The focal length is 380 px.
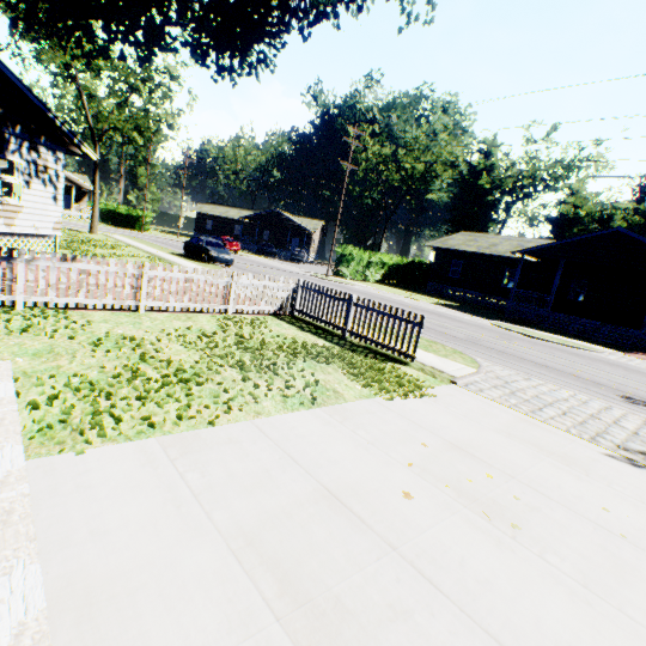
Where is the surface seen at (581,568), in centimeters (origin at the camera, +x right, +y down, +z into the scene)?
(239, 228, 368)

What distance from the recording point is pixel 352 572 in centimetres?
307

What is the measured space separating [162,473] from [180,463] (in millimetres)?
229

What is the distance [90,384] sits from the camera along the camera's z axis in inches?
206

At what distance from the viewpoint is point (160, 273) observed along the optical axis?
9702 mm

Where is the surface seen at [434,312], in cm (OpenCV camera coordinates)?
(624, -57, 2180)

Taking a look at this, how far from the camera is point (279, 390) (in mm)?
6384

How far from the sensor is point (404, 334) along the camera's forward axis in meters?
9.76

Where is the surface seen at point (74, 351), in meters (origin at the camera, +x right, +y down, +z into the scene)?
(-4.22, 0.48, 6.32)

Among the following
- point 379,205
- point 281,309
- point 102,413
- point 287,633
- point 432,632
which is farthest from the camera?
point 379,205

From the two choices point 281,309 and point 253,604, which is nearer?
point 253,604

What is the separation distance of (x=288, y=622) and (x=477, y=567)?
5.89ft

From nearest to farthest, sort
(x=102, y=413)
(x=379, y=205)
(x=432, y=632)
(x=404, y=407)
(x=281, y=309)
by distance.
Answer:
(x=432, y=632) → (x=102, y=413) → (x=404, y=407) → (x=281, y=309) → (x=379, y=205)

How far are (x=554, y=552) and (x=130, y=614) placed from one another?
3760mm

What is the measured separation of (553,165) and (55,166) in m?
58.7

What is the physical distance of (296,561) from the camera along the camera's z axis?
305 cm

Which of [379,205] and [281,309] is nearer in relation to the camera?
[281,309]

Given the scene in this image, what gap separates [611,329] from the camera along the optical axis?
2370cm

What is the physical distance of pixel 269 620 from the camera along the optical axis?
100 inches

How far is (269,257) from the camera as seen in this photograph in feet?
158

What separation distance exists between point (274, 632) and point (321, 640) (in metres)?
0.31

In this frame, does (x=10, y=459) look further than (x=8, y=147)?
No

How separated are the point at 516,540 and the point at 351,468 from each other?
1.76 m
